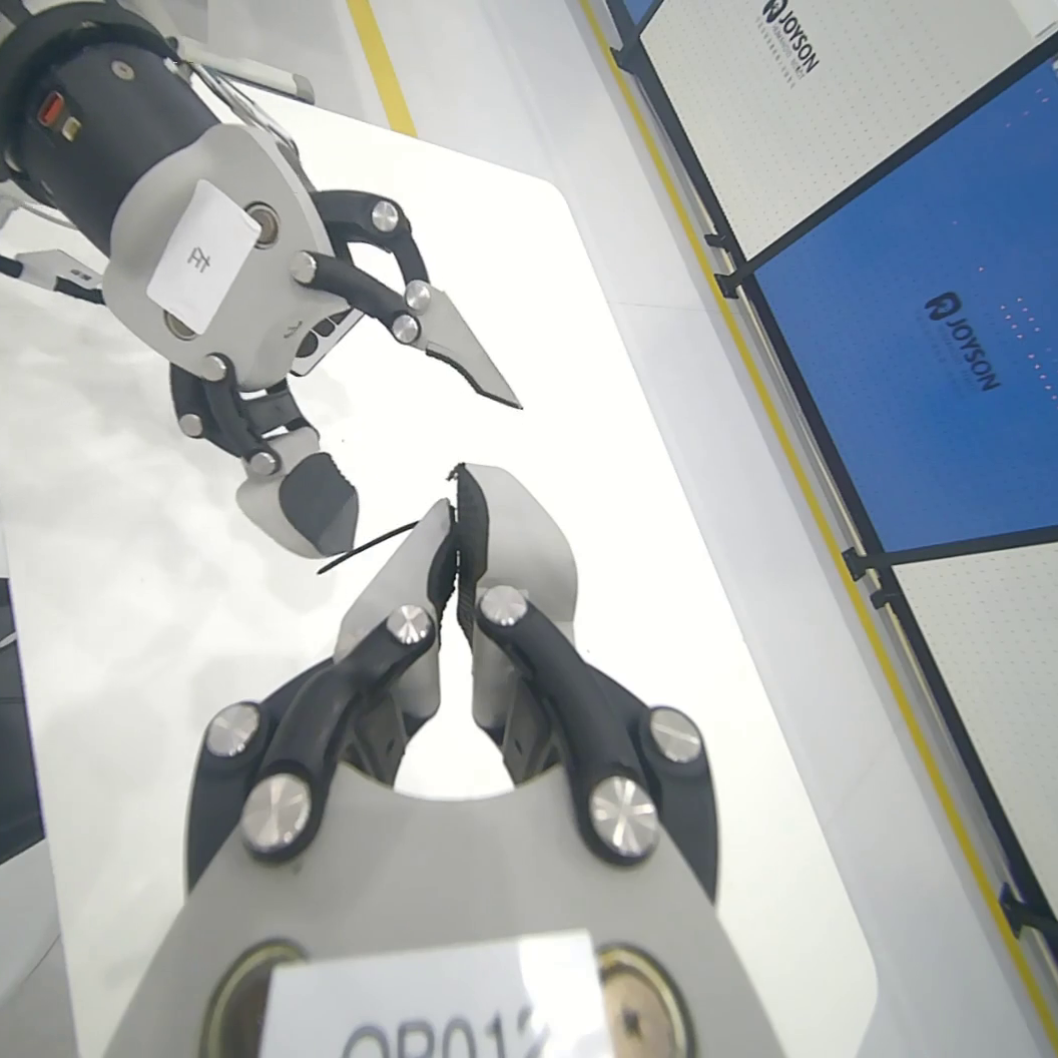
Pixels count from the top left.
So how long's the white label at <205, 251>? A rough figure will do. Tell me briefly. Best guess, 4 cm.
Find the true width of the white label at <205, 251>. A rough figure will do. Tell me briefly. Something like 2 cm.
